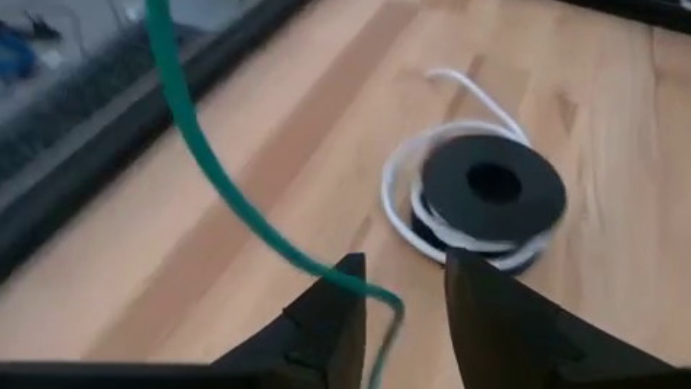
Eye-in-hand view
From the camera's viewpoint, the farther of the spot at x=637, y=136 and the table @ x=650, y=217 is the spot at x=637, y=136.
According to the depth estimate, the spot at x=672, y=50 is 0.364 meters from the camera.
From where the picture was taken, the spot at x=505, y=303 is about 0.076 meters away.
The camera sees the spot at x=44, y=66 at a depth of 1.499 meters.
